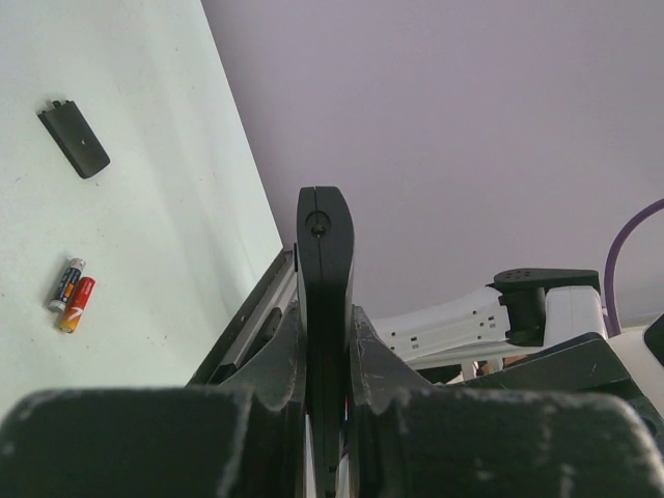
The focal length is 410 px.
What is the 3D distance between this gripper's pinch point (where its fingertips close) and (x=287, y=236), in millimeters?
686

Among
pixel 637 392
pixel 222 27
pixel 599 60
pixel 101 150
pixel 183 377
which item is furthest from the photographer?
pixel 222 27

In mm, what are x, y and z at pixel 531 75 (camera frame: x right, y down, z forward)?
(318, -287, 651)

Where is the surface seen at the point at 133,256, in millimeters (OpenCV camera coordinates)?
(-186, 4, 371)

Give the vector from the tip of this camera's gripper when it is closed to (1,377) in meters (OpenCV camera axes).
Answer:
(-0.200, 0.058, 0.093)

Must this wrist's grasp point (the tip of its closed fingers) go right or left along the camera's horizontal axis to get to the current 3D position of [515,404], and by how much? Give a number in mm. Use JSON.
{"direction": "right", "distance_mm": 17}

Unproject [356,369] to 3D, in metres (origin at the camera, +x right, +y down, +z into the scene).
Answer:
(0.004, 0.025, 0.087)

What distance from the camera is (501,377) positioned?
18.4 centimetres

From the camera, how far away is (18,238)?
268 millimetres

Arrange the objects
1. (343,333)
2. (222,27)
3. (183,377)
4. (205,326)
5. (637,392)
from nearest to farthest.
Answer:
(343,333), (637,392), (183,377), (205,326), (222,27)

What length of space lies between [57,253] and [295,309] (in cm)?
25.0

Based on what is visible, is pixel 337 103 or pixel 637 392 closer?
pixel 637 392

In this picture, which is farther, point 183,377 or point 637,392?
point 183,377

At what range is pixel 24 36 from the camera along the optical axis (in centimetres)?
30.4

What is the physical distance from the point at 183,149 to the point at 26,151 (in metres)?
0.215

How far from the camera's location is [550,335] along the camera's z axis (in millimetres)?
397

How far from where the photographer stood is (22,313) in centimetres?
26.2

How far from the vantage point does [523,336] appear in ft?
1.672

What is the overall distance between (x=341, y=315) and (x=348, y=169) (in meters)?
0.685

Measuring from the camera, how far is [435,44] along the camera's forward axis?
656mm

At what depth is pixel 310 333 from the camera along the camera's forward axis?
0.313 feet

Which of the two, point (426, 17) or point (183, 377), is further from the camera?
point (426, 17)

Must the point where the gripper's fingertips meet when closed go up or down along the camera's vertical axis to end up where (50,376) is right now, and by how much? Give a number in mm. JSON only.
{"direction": "down", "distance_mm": 66}

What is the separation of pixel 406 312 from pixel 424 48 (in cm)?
50.3

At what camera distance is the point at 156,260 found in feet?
1.315

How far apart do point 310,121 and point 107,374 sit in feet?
1.805

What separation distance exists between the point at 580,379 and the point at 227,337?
419 millimetres
